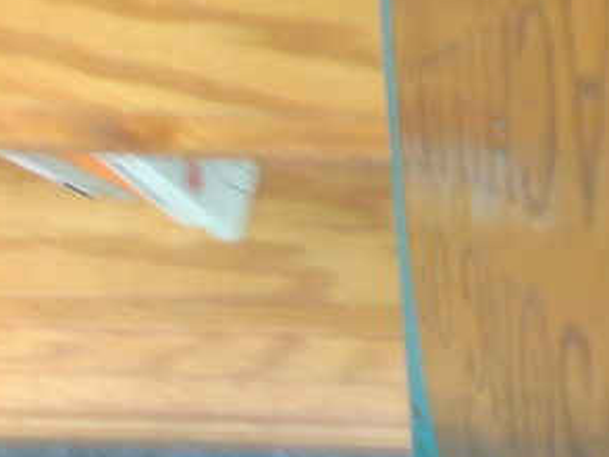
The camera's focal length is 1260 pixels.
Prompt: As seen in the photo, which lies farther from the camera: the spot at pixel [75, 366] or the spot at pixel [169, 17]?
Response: That's the spot at pixel [75, 366].

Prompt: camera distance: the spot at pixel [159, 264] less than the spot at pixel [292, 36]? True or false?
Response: False

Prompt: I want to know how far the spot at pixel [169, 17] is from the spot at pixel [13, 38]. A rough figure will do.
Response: Around 0.07 m.

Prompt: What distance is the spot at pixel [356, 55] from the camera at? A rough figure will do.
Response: I'd estimate 0.54 m.

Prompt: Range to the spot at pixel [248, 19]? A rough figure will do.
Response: It's 0.54 m away.

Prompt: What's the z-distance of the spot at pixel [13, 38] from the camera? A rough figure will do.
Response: Approximately 0.52 m.

